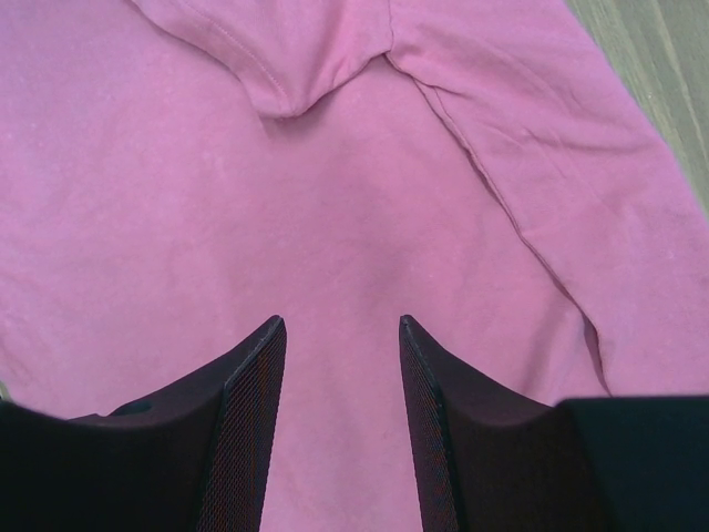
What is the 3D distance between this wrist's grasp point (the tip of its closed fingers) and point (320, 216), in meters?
0.12

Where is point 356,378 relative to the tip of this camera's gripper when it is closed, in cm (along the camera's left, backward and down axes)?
(-0.5, -10.3, 4.4)

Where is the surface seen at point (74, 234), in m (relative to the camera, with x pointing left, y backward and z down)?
(0.174, -0.265, -0.021)

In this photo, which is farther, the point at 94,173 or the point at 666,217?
the point at 94,173

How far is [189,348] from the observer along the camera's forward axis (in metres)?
0.26

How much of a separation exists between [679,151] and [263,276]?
0.806ft

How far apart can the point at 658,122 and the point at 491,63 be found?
0.10m

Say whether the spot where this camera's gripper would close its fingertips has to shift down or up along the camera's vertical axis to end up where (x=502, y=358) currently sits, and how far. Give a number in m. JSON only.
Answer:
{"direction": "down", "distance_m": 0.031}

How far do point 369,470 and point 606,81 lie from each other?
0.838ft

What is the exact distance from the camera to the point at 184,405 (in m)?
0.08

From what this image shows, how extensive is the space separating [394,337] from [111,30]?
0.831ft

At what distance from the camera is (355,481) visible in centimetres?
25.3

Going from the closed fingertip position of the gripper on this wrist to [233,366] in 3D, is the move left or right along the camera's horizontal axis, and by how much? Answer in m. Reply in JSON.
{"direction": "left", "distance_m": 0.023}

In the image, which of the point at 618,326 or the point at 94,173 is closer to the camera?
the point at 618,326

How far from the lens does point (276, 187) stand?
0.26 metres

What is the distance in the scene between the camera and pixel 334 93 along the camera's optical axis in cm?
25.3

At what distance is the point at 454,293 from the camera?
248mm

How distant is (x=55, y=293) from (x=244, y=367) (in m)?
0.23

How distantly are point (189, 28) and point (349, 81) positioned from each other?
0.329 ft

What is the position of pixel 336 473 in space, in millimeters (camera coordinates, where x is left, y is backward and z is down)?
(13, -254, 120)

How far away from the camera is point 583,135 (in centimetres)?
23.9

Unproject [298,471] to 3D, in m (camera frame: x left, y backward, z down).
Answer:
(0.035, -0.255, 0.120)

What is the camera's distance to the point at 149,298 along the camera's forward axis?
0.26 m

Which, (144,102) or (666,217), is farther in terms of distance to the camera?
(144,102)

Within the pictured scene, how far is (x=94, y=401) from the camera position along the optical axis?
0.27 metres
